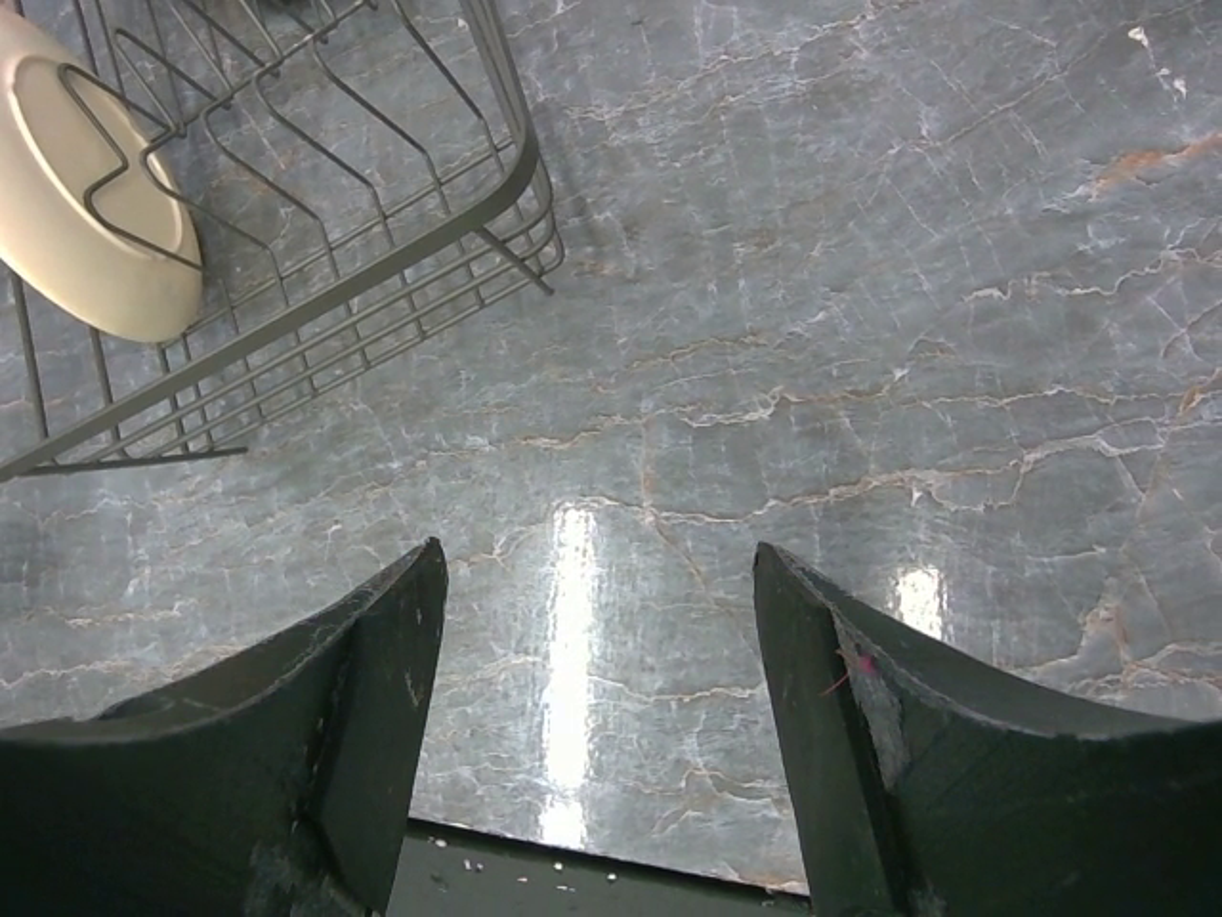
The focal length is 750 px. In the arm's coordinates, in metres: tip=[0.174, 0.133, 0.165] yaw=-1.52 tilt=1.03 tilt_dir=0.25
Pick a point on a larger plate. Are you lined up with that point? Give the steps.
Larger plate: at (138, 295)
Spot straight below the gripper: (725, 563)
Gap right in the picture ≈ -0.235 m
Gap up in the picture ≈ 0.114 m
Picture right, in the arm's axes = (cos(yaw), sin(yaw)) = (cos(-1.52), sin(-1.52)) = (0.051, -0.999)
Picture up, in the arm's axes = (-sin(yaw), cos(yaw)) = (0.999, 0.051)
Move = gap right × picture right + gap up × picture up = -0.235 × (0.051, -0.999) + 0.114 × (0.999, 0.051) = (0.102, 0.241) m
Goal = tip + move = (0.174, 0.133) + (0.102, 0.241) = (0.276, 0.374) m
Distance to move = √(0.102² + 0.241²) = 0.262 m
Lined up (within 0.02 m)? 0.262 ≥ 0.02, so no
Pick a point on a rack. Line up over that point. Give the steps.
Rack: at (350, 148)
Spot straight below the gripper: (725, 563)
Gap right in the picture ≈ -0.181 m
Gap up in the picture ≈ 0.207 m
Picture right, in the arm's axes = (cos(yaw), sin(yaw)) = (cos(-1.52), sin(-1.52)) = (0.051, -0.999)
Picture up, in the arm's axes = (-sin(yaw), cos(yaw)) = (0.999, 0.051)
Move = gap right × picture right + gap up × picture up = -0.181 × (0.051, -0.999) + 0.207 × (0.999, 0.051) = (0.198, 0.191) m
Goal = tip + move = (0.174, 0.133) + (0.198, 0.191) = (0.372, 0.324) m
Distance to move = √(0.198² + 0.191²) = 0.275 m
Already lined up (within 0.02 m)? 0.275 ≥ 0.02, so no
